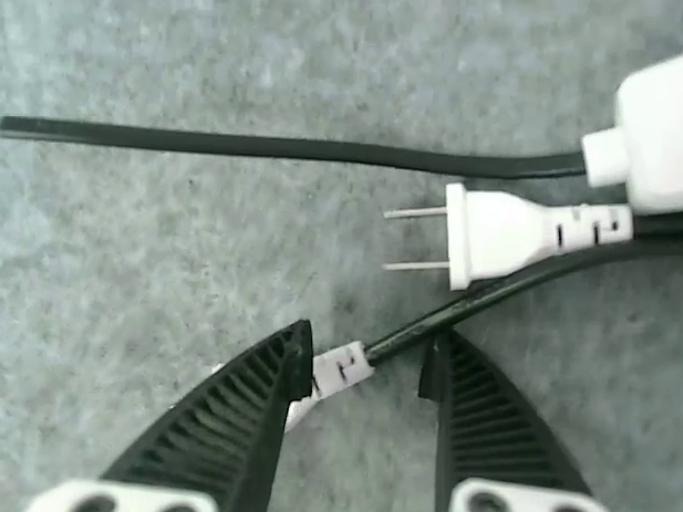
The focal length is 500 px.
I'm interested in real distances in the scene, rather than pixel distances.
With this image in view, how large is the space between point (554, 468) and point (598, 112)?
0.09 m

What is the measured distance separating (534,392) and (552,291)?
0.03 metres

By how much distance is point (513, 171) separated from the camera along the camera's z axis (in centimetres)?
12.6

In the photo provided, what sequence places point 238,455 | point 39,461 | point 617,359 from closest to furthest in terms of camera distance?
1. point 238,455
2. point 617,359
3. point 39,461

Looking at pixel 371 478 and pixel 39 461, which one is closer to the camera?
pixel 371 478

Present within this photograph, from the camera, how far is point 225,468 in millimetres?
83

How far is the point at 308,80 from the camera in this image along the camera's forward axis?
14.7cm

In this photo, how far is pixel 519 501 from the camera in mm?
75

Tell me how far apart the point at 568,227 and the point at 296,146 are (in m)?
0.07

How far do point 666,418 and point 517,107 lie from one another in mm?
82

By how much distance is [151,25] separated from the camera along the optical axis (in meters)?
0.17

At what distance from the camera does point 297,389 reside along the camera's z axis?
0.384 ft

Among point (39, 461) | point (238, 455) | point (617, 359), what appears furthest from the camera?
point (39, 461)

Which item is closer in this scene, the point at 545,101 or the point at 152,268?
the point at 545,101

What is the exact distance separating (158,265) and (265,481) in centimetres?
8.8

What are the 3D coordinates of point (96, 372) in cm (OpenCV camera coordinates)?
(-8.0, 3.8, 16.5)

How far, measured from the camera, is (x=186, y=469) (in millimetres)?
82

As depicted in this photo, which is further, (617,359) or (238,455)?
(617,359)

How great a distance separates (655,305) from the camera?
120 mm

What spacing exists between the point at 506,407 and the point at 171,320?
0.343 feet

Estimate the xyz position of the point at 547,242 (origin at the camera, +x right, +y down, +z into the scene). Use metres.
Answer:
(0.045, -0.003, 0.111)

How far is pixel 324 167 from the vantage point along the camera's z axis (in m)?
0.15

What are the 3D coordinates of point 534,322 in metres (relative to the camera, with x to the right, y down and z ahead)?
(0.048, 0.017, 0.127)
